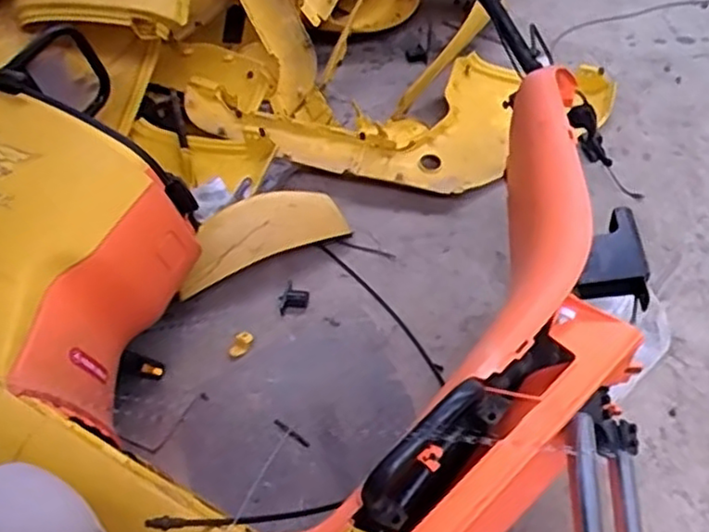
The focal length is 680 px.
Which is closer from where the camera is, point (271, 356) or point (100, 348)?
point (100, 348)

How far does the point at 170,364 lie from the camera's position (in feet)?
3.45

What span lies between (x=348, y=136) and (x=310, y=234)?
11.39 inches

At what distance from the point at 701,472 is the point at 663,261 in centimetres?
38.5

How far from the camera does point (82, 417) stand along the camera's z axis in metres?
0.78

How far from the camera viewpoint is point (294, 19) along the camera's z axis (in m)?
1.47

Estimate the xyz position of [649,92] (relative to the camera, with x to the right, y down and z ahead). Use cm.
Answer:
(65.5, -38.6, 151.3)

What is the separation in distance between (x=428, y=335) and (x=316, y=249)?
25.4cm

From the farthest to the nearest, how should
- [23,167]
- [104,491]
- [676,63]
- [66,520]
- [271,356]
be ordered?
1. [676,63]
2. [271,356]
3. [23,167]
4. [104,491]
5. [66,520]

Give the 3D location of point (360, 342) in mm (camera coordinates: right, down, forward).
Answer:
(9, 120, 1075)

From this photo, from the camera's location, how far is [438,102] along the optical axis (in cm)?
149.4

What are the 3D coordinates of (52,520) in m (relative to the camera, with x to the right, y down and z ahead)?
(-0.186, 0.157, 0.422)

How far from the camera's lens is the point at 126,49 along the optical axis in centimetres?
124.4

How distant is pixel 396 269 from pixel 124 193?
50.4 centimetres

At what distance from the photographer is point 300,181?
4.293 ft

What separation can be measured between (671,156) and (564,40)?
45.2 cm

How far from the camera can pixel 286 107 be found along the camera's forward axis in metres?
1.48

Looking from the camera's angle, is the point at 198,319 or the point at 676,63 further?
the point at 676,63

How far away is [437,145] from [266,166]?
353 millimetres

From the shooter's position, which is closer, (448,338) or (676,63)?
(448,338)

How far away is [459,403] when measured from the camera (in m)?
0.58

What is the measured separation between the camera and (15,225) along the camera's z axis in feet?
2.69

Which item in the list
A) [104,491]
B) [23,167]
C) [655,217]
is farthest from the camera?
[655,217]
